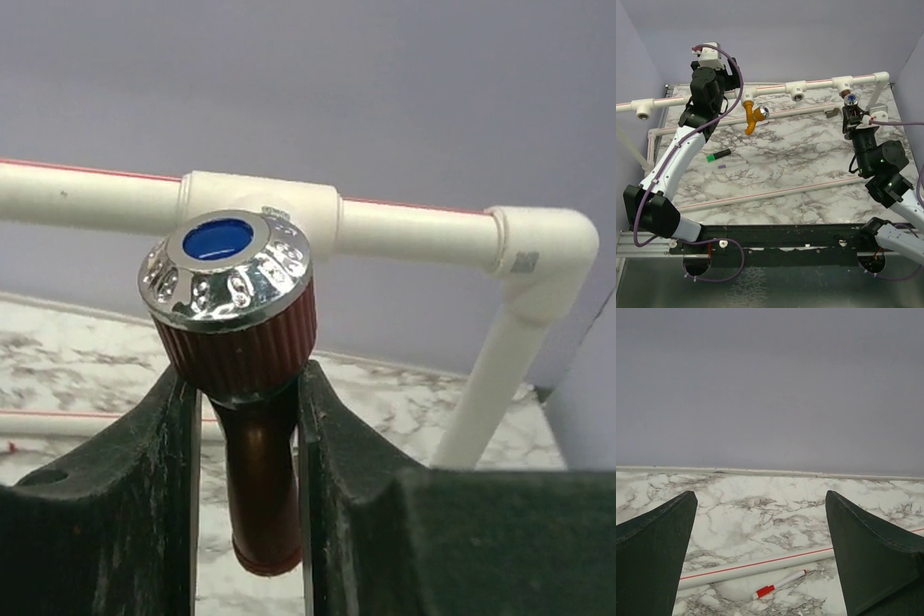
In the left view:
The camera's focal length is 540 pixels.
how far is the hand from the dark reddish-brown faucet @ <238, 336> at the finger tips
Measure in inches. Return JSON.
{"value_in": 1.7}
